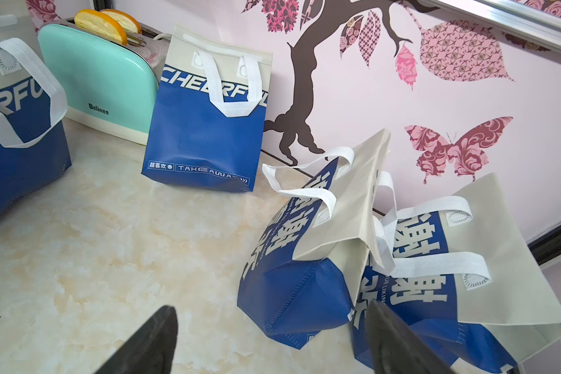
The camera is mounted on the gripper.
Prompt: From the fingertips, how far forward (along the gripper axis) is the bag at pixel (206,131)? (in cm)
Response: 35 centimetres

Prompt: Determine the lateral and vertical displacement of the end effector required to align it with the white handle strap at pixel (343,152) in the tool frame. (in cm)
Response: Right 9 centimetres and down 2 centimetres

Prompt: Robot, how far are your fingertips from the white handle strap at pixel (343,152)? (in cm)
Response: 25 centimetres

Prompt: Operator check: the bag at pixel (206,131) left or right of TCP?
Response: Left

